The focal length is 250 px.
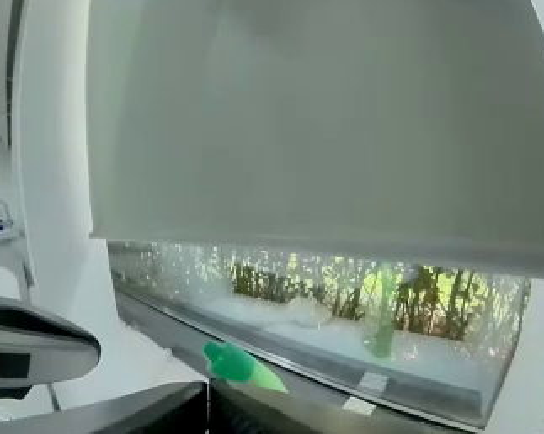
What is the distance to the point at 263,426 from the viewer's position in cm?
6.6

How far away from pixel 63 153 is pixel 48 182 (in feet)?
0.28

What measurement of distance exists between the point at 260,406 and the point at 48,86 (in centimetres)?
81.0

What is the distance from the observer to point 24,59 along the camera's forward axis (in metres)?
0.42

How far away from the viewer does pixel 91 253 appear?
1.878 feet

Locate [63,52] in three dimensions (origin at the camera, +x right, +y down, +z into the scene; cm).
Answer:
(-52.9, -48.4, 49.8)

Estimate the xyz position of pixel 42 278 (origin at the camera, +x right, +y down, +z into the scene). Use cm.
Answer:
(-58.2, 14.6, 47.1)

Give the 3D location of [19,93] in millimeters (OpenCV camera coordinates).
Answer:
(-605, -352, 424)

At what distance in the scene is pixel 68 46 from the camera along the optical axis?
1.658ft

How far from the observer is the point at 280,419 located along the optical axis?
69 millimetres

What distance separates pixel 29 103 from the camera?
443 mm

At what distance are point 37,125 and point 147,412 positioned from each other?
0.74 metres

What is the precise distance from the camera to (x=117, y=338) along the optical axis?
1.863ft

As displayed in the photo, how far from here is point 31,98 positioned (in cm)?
44.5

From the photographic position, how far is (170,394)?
0.08 meters

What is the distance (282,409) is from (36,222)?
2.317 feet

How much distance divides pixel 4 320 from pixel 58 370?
6.5cm
